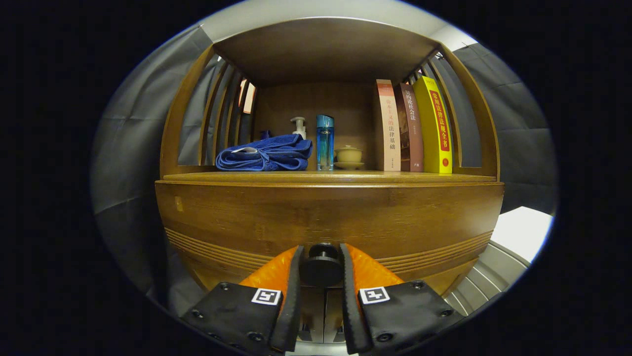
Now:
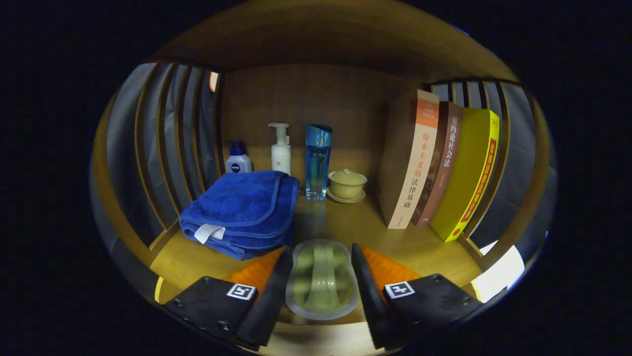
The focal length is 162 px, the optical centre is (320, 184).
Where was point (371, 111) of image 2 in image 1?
[360, 109]
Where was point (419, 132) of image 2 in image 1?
[383, 100]
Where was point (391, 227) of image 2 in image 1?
[387, 170]
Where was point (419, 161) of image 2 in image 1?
[389, 115]
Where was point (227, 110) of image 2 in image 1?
[260, 112]
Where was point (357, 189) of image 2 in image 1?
[357, 153]
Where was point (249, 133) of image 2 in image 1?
[276, 127]
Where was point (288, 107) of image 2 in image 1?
[304, 109]
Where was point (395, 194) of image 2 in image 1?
[382, 144]
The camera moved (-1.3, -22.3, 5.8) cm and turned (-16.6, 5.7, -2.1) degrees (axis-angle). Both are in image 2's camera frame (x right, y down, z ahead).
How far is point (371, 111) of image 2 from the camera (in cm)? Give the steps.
Match in image 1: (360, 109)
Lens distortion: too large to triangulate
Depth by eye ≈ 34.1 cm
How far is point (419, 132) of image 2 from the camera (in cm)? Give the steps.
Match in image 1: (383, 100)
Lens distortion: too large to triangulate
Depth by eye ≈ 19.5 cm
